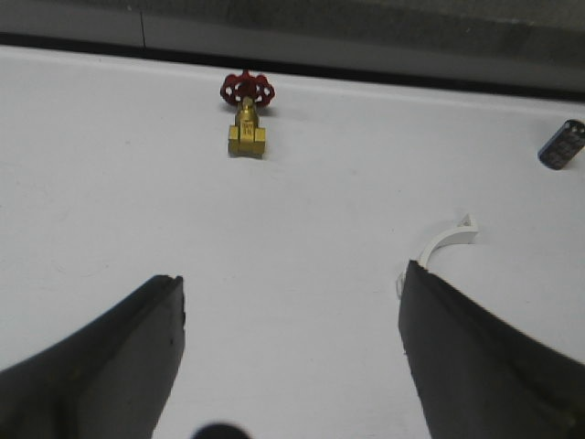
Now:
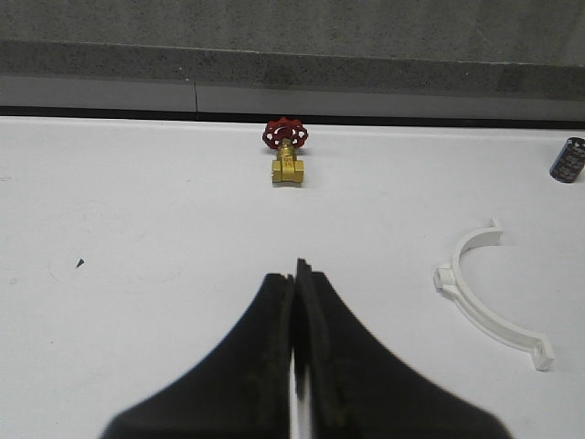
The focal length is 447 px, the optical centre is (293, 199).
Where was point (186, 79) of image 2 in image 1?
[129, 7]
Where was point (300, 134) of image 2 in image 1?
[265, 92]
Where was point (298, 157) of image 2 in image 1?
[261, 121]
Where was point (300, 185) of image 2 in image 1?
[260, 156]
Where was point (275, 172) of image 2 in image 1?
[231, 140]
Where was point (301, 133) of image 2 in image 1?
[266, 91]
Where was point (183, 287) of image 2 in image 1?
[110, 285]
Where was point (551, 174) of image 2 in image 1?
[540, 158]
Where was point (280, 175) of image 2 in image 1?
[237, 144]
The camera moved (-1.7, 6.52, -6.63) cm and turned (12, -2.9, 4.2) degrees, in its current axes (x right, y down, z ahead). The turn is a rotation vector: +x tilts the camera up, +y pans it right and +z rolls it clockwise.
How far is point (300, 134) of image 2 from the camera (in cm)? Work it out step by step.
Same point in image 1: (265, 92)
Lens distortion: small
Without the rotation = (265, 92) rotated by (-12, 2.9, -4.2) degrees = (284, 189)
Disparity in y = 189 - 134 = 55 px
Pixels from centre = 189 - 199 = -10 px
Depth = (focal length * move down - pixels from centre * move ahead) / disparity = (447 * 6.52 - (-10) * (-6.63)) / 55 = (2914.44 - 66.3) / 55 = 2848.14 / 55 = 51.8 cm
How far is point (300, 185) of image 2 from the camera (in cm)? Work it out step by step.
Same point in image 1: (260, 156)
Lens distortion: small
Without the rotation = (260, 156) rotated by (-12, 2.9, -4.2) degrees = (283, 252)
Disparity in y = 252 - 185 = 67 px
Pixels from centre = 252 - 199 = 53 px
Depth = (focal length * move down - pixels from centre * move ahead) / disparity = (447 * 6.52 - 53 * (-6.63)) / 67 = (2914.44 - (-351.39)) / 67 = 3265.83 / 67 = 48.7 cm
